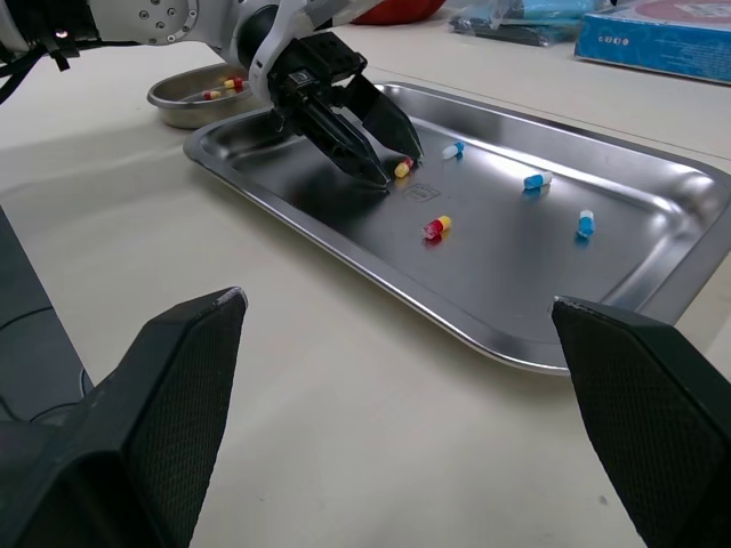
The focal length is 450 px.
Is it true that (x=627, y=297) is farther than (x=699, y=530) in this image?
Yes

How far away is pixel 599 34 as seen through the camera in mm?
509

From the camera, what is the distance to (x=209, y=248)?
253mm

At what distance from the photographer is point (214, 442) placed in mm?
81

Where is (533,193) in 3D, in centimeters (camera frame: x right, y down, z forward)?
(10.8, -5.3, 28.6)

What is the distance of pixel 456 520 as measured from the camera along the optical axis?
0.436 feet

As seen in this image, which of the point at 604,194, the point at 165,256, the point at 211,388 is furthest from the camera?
the point at 604,194

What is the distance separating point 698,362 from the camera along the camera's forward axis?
0.067 metres

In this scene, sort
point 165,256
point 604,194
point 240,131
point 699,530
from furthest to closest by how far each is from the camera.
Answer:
point 240,131, point 604,194, point 165,256, point 699,530

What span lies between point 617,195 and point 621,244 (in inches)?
2.19

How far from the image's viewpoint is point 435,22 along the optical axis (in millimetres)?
760

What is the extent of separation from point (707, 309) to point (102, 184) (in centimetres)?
37.3

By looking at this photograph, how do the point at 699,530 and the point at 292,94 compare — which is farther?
the point at 292,94

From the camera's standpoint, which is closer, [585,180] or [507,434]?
[507,434]

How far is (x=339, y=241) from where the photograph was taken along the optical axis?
22.1 cm

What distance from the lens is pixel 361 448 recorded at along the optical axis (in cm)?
15.3

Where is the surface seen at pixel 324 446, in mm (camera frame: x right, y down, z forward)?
(-14, 59, 154)

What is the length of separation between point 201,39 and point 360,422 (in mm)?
299

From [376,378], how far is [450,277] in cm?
7.2

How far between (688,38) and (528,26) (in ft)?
0.684

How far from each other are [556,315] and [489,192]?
0.203 metres

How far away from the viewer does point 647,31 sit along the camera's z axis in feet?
1.554

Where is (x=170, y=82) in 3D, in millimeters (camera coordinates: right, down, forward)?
(-191, -190, 434)
